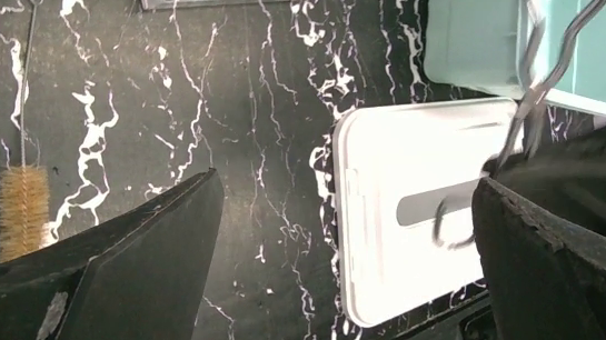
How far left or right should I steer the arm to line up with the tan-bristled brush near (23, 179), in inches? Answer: 7.8 in left
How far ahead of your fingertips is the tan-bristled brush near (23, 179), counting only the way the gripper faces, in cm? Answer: 7.8 cm
